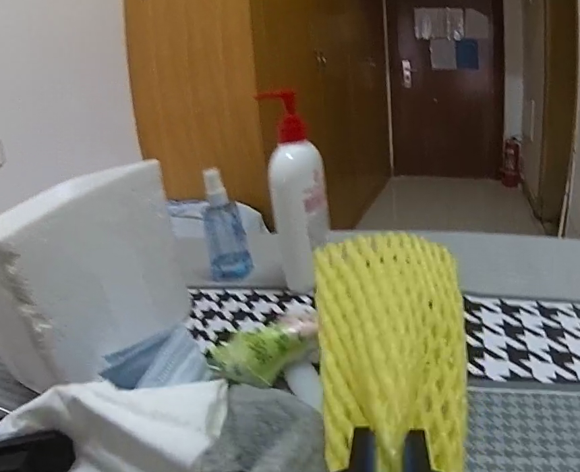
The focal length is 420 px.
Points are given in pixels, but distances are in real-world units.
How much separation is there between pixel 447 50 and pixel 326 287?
376.6 centimetres

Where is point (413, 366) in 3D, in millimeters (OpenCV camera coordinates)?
(38, 41, 121)

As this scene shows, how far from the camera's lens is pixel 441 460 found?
102 mm

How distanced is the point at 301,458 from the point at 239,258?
299 mm

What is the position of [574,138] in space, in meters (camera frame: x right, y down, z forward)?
(1.307, -0.556, 1.619)

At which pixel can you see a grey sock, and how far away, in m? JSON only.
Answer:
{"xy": [270, 449], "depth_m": 0.206}

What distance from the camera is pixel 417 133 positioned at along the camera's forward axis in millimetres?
3625

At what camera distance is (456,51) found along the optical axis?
322.8cm

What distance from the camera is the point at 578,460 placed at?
167mm

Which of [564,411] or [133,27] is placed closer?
[564,411]

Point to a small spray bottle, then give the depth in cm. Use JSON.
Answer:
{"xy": [226, 240], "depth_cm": 46.4}

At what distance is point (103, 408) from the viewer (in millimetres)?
121

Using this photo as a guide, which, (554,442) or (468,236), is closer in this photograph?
(554,442)

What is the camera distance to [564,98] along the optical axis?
2.115m

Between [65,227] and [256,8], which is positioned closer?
[65,227]

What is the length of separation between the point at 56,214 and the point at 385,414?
275 millimetres

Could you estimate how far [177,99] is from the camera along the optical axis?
61.22 inches

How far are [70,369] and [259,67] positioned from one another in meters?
1.348

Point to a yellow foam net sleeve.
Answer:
(392,341)

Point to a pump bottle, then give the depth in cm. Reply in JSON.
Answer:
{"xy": [297, 206], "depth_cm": 38.1}

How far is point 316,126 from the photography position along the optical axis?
199.7 centimetres
